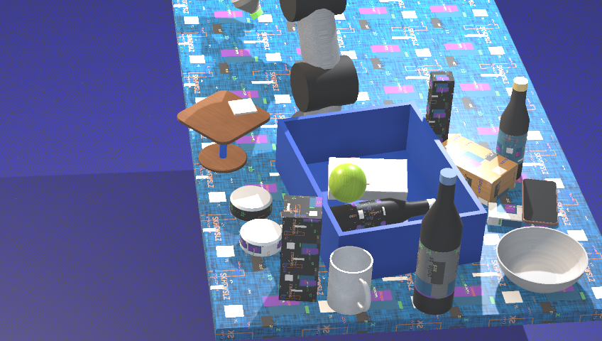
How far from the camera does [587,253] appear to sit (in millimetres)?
3142

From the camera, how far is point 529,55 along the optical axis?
4987 millimetres

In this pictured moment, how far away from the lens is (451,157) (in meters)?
3.285

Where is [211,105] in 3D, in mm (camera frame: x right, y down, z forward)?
(-188, -136, 3307)

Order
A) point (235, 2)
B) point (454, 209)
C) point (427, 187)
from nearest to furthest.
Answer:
1. point (454, 209)
2. point (427, 187)
3. point (235, 2)

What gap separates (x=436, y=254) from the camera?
2.885 meters

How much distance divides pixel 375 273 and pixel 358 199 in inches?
7.98

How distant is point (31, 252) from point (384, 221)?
4.198 feet

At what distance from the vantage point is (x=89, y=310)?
3.903 meters

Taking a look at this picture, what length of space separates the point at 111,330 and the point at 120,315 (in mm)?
59

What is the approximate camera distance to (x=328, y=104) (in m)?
3.327

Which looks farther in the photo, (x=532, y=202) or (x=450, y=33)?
(x=450, y=33)

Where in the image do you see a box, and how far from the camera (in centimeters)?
(300,248), 290.7 centimeters

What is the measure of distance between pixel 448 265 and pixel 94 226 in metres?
1.511

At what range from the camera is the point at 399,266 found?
9.992ft

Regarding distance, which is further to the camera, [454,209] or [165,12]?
[165,12]

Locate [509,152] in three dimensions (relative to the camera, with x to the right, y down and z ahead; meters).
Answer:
(0.432, -0.038, 3.286)

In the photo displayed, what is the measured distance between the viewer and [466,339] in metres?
3.883
